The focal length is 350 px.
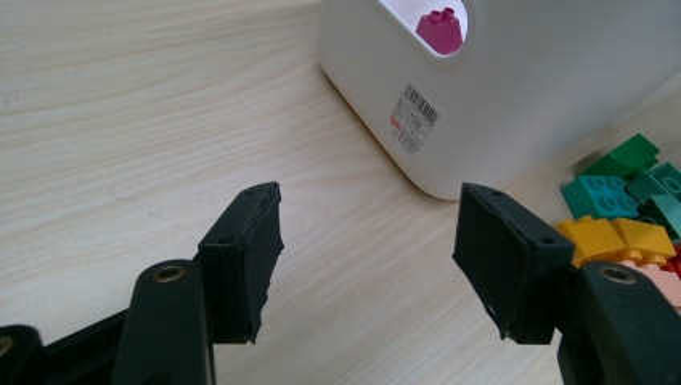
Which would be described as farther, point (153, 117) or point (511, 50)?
point (153, 117)

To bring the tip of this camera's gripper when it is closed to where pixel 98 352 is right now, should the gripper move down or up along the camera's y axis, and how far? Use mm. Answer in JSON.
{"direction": "down", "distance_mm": 21}

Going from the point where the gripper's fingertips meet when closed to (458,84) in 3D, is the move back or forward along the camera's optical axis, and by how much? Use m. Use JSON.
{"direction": "forward", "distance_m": 0.043}

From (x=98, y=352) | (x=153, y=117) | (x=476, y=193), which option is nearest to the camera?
(x=98, y=352)

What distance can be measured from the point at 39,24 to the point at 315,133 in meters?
0.205

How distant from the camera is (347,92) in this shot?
0.236 m

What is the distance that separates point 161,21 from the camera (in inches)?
10.43

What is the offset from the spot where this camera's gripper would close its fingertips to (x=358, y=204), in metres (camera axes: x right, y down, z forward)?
(0.002, 0.000, 0.100)

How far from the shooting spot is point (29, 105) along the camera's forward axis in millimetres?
204

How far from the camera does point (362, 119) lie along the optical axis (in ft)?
0.773

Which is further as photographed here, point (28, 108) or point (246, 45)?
point (246, 45)

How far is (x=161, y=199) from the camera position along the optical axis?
18.9cm

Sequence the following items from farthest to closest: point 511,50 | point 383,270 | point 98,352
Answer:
point 383,270, point 511,50, point 98,352

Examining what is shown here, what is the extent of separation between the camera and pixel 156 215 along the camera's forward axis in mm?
184

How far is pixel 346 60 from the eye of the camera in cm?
22.3

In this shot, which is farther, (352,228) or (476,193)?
(352,228)

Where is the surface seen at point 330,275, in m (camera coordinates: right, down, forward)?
(-0.006, 0.044, 0.186)

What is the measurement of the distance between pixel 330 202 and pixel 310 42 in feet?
0.501

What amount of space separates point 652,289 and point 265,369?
0.476 feet

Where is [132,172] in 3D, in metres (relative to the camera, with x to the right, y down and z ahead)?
(-0.117, -0.011, 0.194)

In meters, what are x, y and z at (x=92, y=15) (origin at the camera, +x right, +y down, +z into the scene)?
(-0.182, -0.130, 0.253)

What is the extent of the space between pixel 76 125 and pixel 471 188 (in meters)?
0.222

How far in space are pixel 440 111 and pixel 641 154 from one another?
0.609ft

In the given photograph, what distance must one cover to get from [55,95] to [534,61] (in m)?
0.261

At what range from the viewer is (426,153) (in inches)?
7.62

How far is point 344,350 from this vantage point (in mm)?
168

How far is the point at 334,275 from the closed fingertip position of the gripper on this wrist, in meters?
0.083
